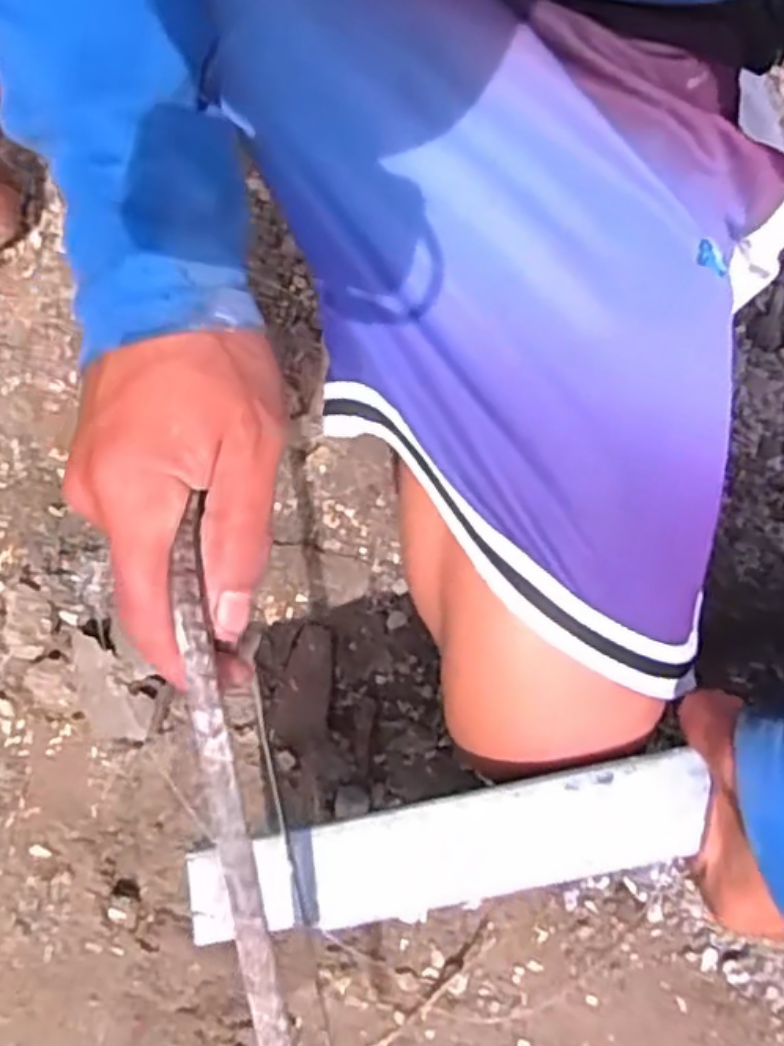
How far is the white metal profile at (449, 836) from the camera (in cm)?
38.0
